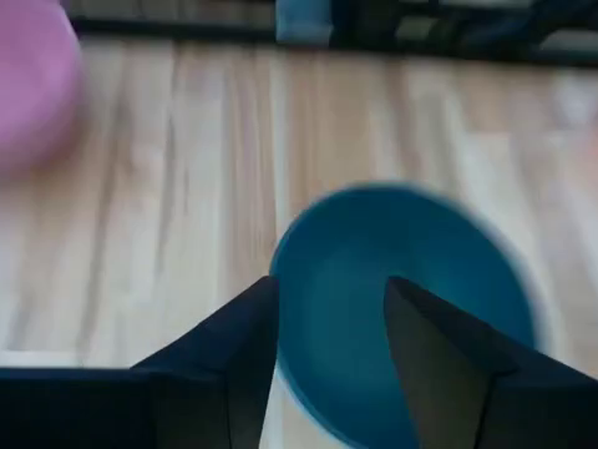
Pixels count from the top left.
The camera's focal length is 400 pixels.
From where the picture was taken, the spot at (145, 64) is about 0.408 m away.
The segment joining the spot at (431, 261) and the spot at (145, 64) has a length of 0.337 m.
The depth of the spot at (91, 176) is 0.343 m.
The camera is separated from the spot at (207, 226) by 0.337 m.
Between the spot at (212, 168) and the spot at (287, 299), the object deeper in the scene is the spot at (212, 168).
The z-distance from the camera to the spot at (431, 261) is 0.321 m.
